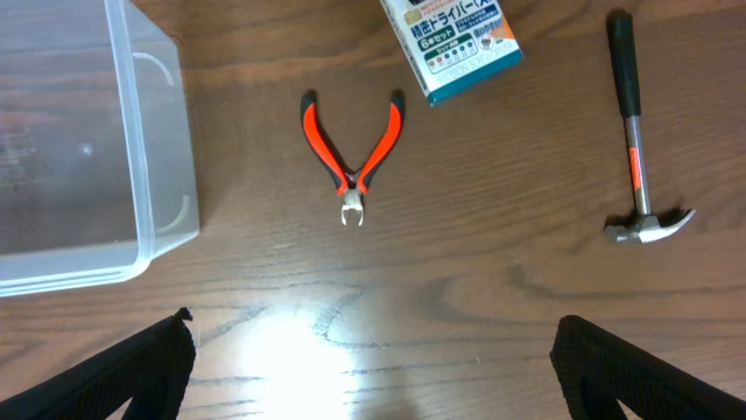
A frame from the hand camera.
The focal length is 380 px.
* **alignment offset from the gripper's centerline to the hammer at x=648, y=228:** Right 22 cm and down 7 cm.
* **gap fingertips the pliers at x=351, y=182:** 22 cm.
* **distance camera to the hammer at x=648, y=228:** 30 cm.
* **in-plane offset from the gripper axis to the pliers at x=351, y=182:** Left 2 cm and down 4 cm.
